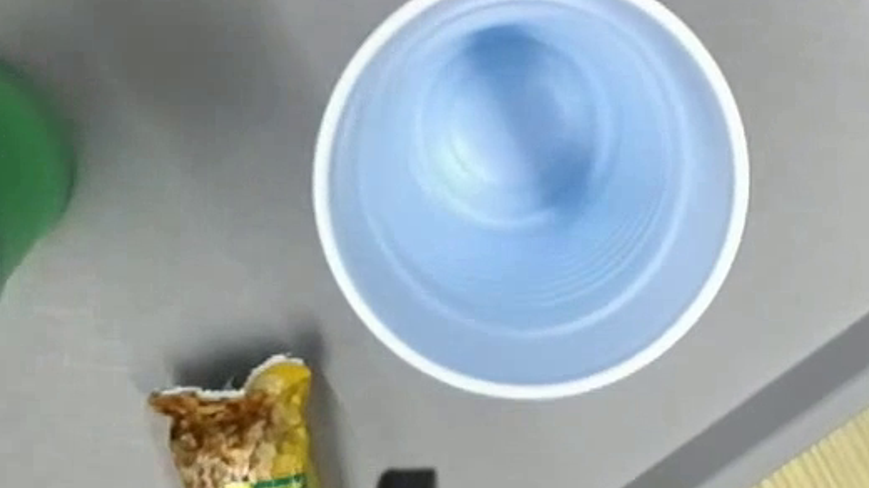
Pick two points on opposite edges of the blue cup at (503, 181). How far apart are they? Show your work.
Physical span ≈ 9.2 cm
Endpoints: (315, 181), (744, 181)
Span in the image = 744 − 315 = 429 px
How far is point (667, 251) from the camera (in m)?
0.297
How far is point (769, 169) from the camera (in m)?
0.383
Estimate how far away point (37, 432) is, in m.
0.393
